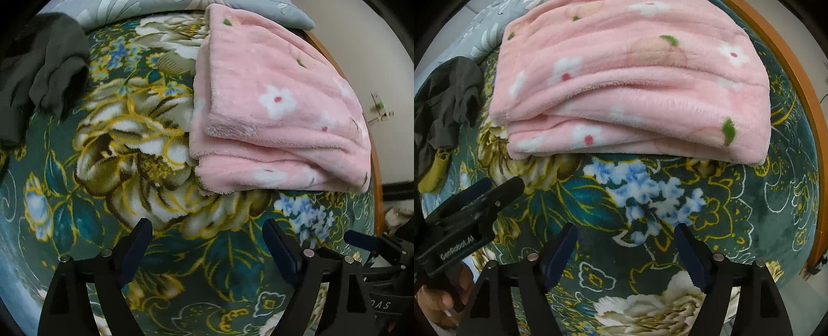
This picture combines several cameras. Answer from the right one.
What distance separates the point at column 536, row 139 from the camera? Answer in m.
around 0.138 meters
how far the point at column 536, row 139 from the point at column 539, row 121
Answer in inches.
around 0.7 inches
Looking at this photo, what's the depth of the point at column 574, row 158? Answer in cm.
around 17.0 centimeters
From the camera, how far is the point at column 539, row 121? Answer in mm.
around 137 millimeters
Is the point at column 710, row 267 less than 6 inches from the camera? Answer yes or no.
yes
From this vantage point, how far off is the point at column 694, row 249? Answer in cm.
around 7.8 centimeters
